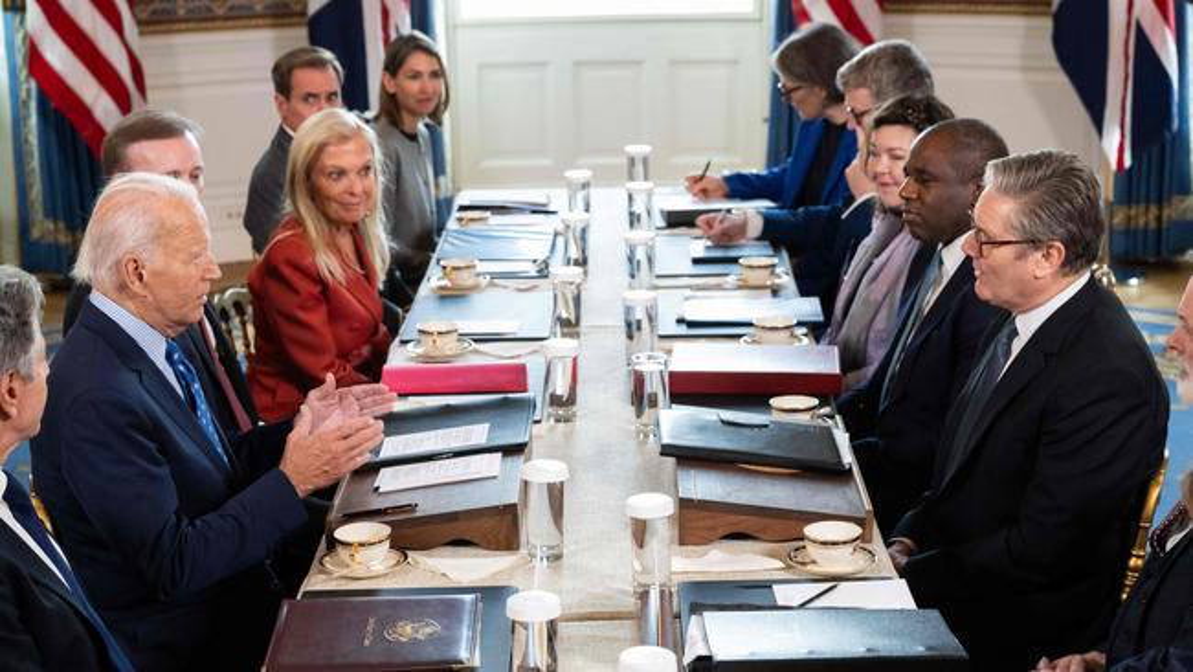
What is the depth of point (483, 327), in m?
4.38
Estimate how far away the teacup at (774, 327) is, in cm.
419.9
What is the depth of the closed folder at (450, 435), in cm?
339.1
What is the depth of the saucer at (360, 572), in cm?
280.7
